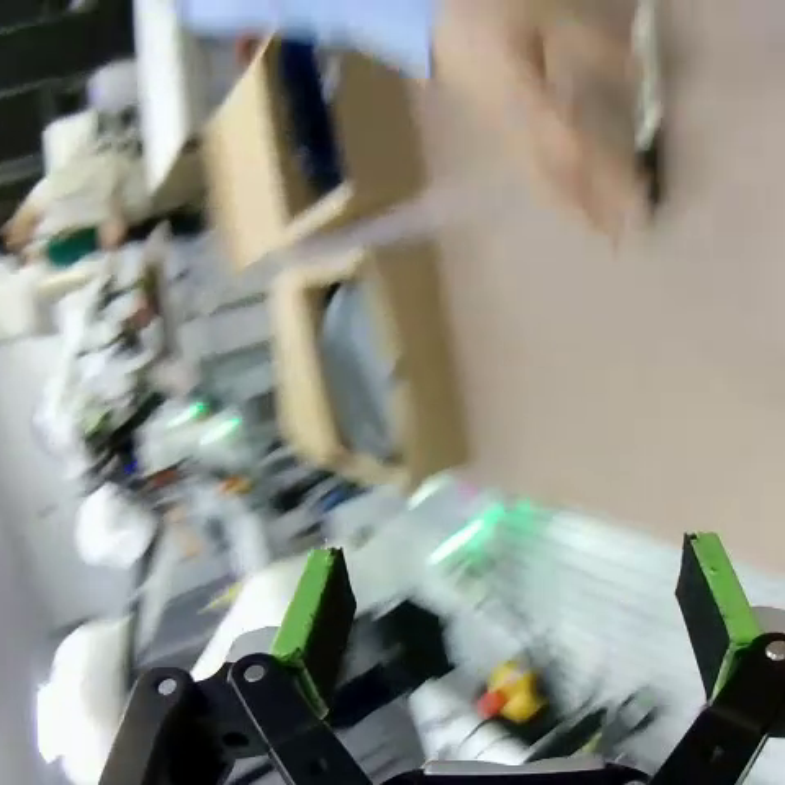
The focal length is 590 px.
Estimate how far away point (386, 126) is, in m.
0.534
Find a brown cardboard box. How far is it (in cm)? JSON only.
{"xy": [399, 277], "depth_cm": 56.6}
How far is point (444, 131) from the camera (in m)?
0.520
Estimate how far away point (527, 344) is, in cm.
52.3
